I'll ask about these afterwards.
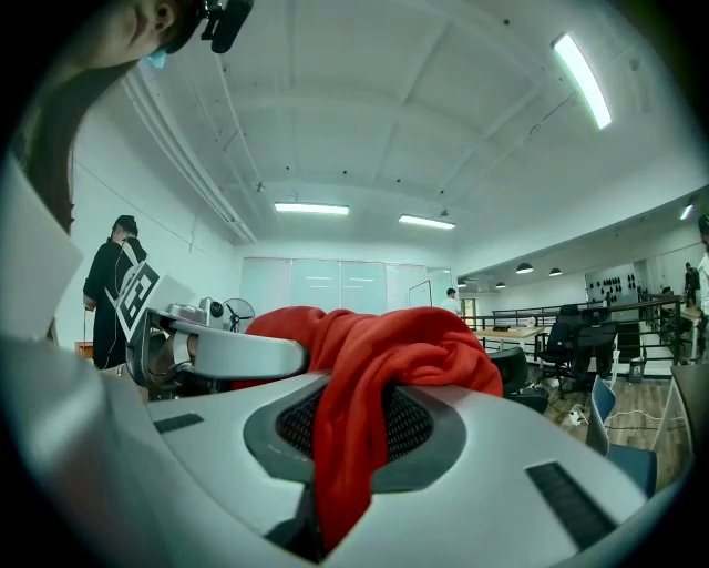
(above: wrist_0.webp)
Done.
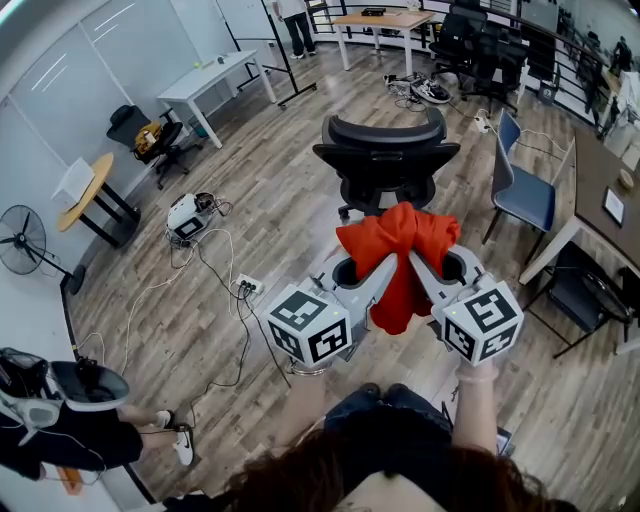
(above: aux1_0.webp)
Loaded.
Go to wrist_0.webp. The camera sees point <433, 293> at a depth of 4.42 m.
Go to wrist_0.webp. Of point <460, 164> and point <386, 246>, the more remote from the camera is point <386, 246>.
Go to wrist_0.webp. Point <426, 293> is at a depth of 3.00 m.
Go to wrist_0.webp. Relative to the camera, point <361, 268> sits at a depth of 4.09 m.
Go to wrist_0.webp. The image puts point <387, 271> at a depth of 4.22 m.
